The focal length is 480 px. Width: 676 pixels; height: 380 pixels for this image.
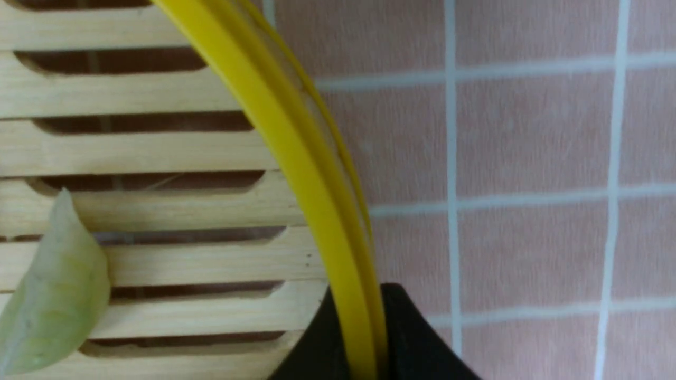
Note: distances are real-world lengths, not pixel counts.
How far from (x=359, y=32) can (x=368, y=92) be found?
0.049 feet

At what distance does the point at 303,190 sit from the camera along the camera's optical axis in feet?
0.252

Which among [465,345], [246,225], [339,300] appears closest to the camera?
[339,300]

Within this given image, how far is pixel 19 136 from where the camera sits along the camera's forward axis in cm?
11.2

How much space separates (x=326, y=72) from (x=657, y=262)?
112 mm

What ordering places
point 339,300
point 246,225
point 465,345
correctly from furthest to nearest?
1. point 465,345
2. point 246,225
3. point 339,300

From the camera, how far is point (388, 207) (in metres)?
0.135

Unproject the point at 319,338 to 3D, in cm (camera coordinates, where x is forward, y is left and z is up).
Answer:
(8.8, 0.5, -2.6)

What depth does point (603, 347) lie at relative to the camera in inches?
5.97

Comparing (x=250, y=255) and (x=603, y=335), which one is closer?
(x=250, y=255)

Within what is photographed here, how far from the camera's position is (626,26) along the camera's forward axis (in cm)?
12.3

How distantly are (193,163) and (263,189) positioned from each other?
18 mm

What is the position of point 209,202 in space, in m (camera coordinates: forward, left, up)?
(0.116, 0.033, -0.001)

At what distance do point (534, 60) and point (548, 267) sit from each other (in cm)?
6.0

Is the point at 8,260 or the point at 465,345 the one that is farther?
the point at 465,345

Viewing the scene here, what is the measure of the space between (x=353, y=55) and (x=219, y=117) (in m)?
0.038

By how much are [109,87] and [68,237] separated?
0.037 m

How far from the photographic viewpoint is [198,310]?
12.3cm

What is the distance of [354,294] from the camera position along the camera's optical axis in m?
0.082

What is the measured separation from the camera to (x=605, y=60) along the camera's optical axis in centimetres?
12.5

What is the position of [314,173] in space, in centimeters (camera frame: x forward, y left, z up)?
(7.6, 0.5, 0.4)

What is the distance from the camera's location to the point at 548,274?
0.143 m

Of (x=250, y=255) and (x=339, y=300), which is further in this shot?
(x=250, y=255)
